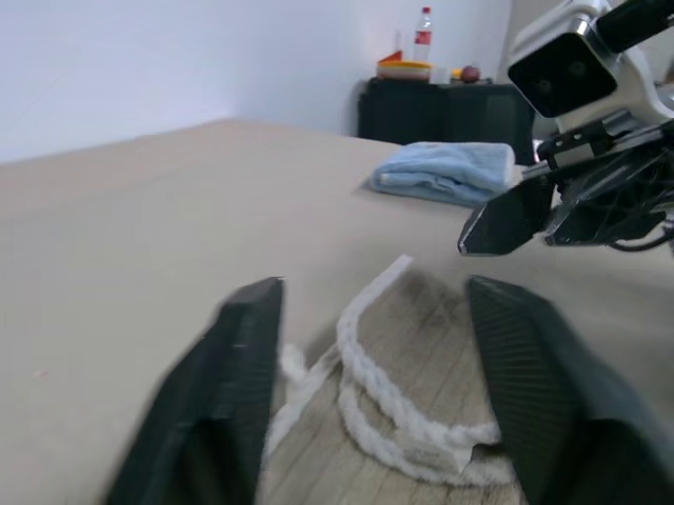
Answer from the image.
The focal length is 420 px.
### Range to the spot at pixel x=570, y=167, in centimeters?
21.0

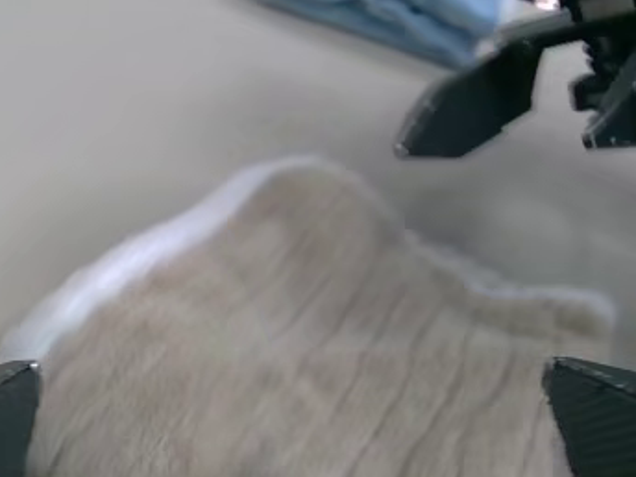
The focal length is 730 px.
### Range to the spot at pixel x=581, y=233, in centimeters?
34.3

